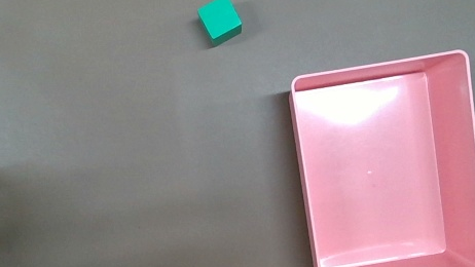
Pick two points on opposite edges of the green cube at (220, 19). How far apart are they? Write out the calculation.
True size ~ 5.3 cm
Endpoints: (204, 28), (237, 11)
Apparent size = sqrt((237 - 204)**2 + (28 - 11)**2) = 37 px
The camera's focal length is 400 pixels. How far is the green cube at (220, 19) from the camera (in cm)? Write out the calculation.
Distance from the camera = focal length * true size / apparent size = 400 * 5.3 / 37 = 57.3 cm
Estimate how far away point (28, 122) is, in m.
0.64
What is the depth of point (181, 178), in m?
0.65
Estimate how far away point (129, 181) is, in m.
0.65
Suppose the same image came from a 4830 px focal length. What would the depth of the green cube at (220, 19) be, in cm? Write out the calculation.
Distance from the camera = focal length * true size / apparent size = 4830 * 5.3 / 37 = 691.9 cm
